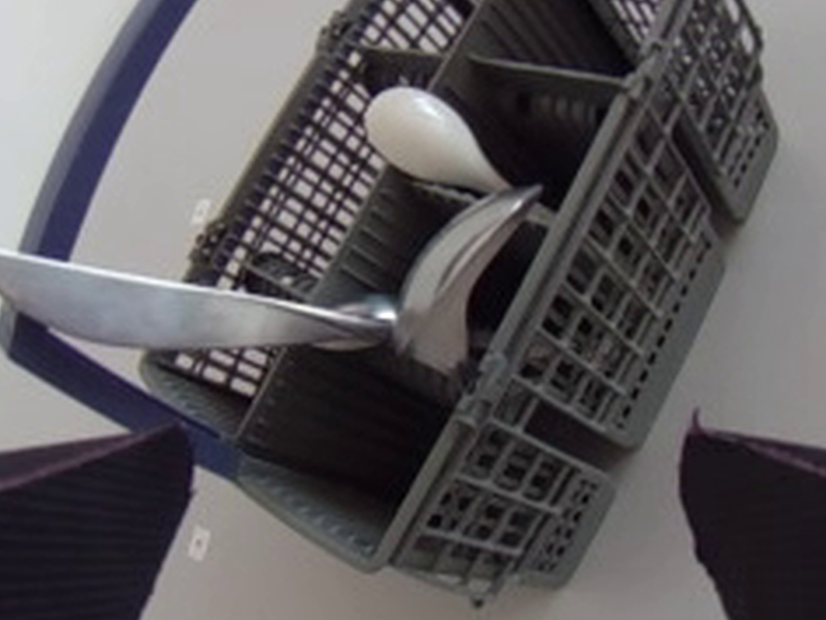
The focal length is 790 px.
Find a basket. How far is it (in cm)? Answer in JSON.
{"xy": [561, 19], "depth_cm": 29.6}
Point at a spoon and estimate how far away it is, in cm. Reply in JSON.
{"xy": [414, 127], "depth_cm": 25.4}
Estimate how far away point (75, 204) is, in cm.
18.6
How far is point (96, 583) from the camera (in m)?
0.075
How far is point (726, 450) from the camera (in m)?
0.095
